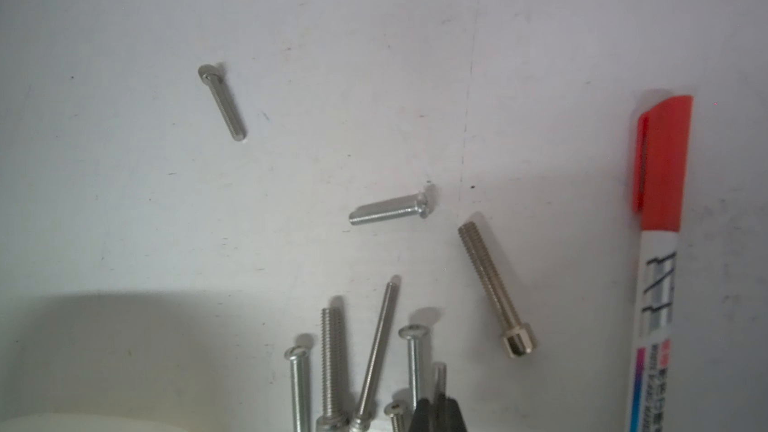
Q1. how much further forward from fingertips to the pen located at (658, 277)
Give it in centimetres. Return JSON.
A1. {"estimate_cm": 2.2}

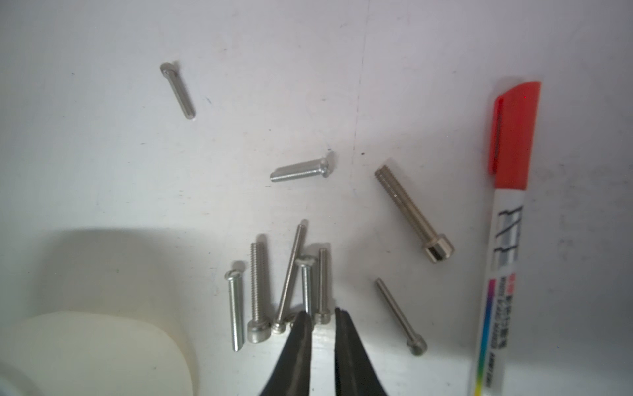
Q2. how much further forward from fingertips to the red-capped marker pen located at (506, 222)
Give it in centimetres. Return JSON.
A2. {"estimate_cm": 1.8}

